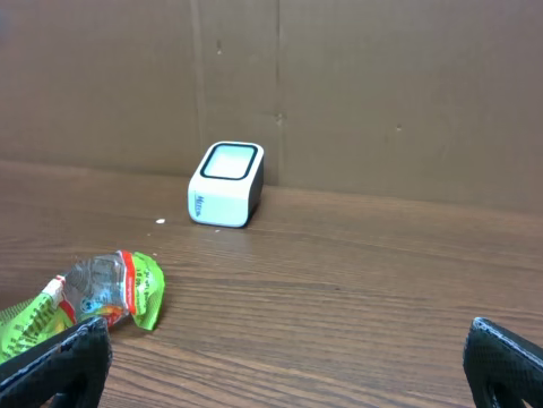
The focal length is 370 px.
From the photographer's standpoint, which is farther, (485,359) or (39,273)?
(39,273)

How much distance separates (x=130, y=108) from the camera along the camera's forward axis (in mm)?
683

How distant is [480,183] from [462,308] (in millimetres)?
285

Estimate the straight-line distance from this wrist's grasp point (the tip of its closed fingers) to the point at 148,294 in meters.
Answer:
0.278

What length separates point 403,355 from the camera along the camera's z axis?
318 millimetres

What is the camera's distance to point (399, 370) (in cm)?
30.4

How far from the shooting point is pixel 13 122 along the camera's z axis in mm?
767

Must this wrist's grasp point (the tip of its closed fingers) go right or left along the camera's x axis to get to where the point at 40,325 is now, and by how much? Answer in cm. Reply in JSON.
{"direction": "left", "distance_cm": 18.0}

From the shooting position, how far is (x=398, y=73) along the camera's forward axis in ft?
1.776

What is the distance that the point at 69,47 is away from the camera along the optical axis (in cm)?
66.5

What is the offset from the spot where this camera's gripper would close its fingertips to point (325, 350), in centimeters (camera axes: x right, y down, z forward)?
(4.5, 9.6, 23.0)

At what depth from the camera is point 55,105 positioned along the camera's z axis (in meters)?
0.724

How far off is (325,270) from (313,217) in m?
0.138

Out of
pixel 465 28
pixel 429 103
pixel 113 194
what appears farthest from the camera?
pixel 113 194

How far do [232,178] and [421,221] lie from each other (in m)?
0.287

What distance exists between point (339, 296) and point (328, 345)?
2.75 inches

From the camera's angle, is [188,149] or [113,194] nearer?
[113,194]

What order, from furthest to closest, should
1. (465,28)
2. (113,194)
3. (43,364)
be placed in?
(113,194)
(465,28)
(43,364)

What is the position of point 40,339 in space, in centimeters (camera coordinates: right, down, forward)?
(-17.4, 10.2, 28.0)

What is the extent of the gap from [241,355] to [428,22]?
49.5 centimetres

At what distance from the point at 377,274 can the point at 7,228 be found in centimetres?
51.2

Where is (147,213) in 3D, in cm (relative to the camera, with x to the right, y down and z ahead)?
(-18.9, 1.5, 56.9)

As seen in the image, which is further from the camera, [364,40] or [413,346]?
[364,40]

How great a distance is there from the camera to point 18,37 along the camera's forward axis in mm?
686

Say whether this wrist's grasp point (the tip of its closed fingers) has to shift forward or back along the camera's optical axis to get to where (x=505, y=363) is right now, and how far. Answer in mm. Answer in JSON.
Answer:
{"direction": "back", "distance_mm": 19}

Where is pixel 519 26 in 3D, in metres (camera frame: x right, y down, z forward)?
(0.336, -0.240, 0.478)

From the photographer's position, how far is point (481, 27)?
1.609 feet
